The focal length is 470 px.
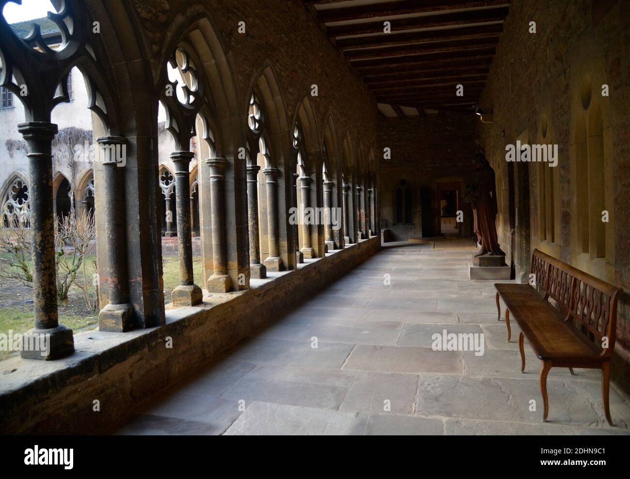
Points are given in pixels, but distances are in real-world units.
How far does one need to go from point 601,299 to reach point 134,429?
2.58 meters

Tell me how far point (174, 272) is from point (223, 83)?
7156 millimetres

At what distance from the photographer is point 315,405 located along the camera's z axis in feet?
8.70

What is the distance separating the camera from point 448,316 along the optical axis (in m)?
4.67

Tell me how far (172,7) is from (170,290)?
19.9 feet

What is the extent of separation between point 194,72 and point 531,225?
458cm

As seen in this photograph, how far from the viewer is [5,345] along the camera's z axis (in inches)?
105

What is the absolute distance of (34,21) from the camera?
2.37 meters

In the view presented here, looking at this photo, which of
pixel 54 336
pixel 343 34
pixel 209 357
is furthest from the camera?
pixel 343 34

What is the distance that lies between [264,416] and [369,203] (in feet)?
34.4

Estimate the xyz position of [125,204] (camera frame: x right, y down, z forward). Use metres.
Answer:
(-1.18, -0.22, 2.96)

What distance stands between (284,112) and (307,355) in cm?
306

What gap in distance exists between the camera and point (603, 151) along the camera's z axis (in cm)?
331

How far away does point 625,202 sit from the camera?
2.68 meters

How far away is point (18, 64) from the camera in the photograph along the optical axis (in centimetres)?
224

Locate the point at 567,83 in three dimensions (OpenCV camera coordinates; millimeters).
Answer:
(2095, -1292, 3932)

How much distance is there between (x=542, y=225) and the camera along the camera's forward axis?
213 inches

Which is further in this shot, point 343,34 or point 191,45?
point 343,34

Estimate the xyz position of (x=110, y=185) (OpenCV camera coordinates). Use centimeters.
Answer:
(-125, -33, 290)

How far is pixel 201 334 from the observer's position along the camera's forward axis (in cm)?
347

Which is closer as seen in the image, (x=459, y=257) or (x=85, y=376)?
(x=85, y=376)

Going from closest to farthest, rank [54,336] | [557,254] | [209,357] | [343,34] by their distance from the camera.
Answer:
[54,336], [209,357], [557,254], [343,34]

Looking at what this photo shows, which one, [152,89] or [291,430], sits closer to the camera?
[291,430]
